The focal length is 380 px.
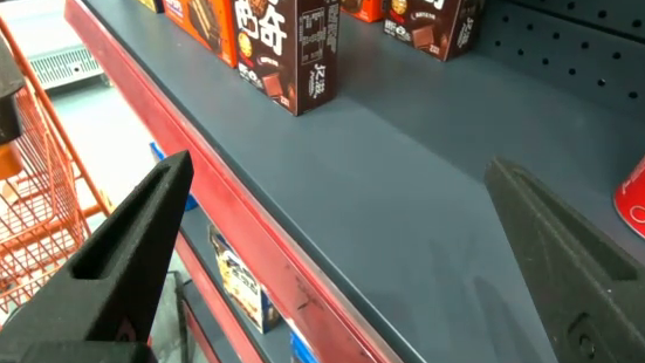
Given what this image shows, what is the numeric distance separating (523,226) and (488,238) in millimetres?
151

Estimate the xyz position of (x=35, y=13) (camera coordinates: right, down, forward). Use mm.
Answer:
(-1151, -675, 1479)

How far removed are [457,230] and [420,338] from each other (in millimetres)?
76

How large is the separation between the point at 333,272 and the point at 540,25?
0.337m

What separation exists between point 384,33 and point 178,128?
271 mm

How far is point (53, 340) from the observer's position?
6.1 centimetres

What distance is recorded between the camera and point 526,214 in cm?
10.0

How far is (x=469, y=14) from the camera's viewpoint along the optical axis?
1.337 feet

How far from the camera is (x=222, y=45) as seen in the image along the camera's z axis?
0.387m

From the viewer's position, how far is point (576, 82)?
0.377m

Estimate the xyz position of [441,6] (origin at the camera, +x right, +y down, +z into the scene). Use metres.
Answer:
(0.126, -0.185, 0.400)

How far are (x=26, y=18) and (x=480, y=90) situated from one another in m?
1.823

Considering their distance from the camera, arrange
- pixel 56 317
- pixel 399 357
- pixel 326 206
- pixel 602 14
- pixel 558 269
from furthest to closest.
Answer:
1. pixel 602 14
2. pixel 326 206
3. pixel 399 357
4. pixel 558 269
5. pixel 56 317

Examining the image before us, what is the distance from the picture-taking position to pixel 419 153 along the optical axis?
0.976 ft

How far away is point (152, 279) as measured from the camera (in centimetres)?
8.9

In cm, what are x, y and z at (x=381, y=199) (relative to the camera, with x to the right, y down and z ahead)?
(4.0, 1.3, 26.5)

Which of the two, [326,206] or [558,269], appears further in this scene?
[326,206]

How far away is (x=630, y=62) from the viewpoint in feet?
1.125

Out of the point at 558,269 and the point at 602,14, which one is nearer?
the point at 558,269

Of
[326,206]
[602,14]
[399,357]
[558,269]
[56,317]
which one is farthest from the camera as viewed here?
[602,14]

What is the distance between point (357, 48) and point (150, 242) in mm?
386

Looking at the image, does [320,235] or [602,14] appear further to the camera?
[602,14]

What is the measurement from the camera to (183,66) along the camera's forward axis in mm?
395
